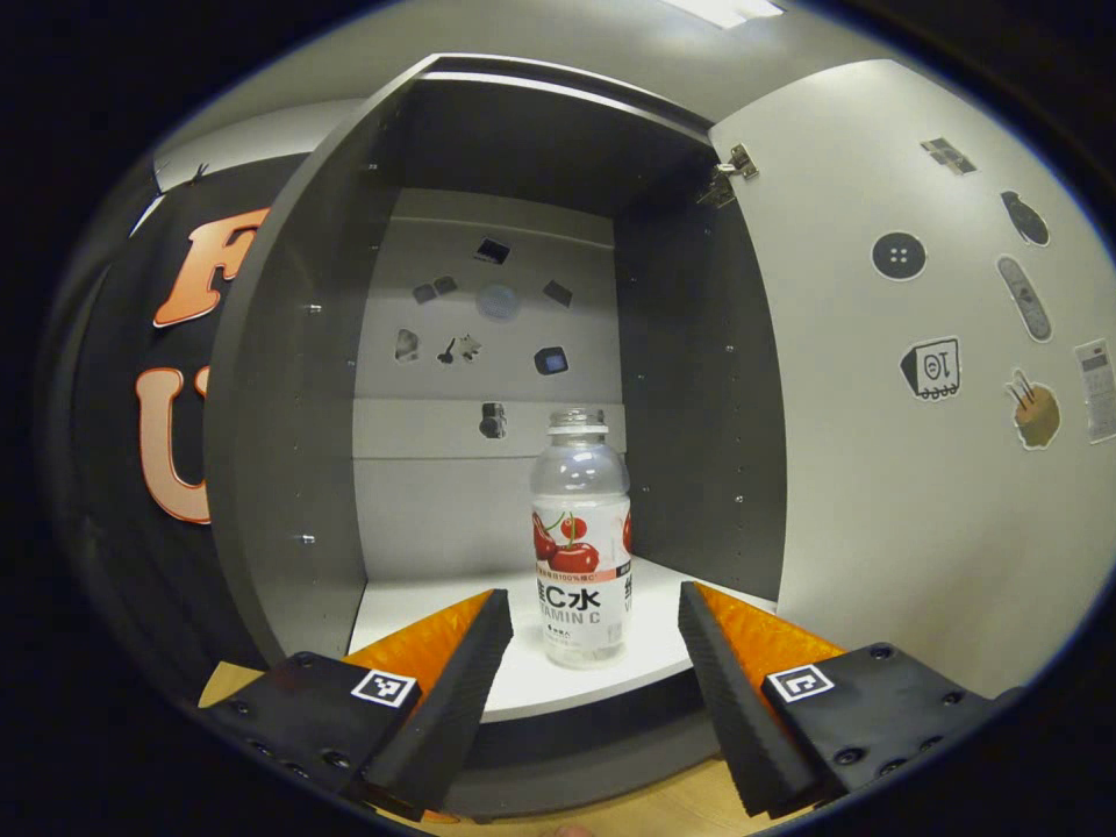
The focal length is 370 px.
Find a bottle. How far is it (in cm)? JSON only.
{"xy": [578, 478], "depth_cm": 22.3}
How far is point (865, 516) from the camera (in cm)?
20.0
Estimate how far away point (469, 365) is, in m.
0.46
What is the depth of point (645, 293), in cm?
49.4
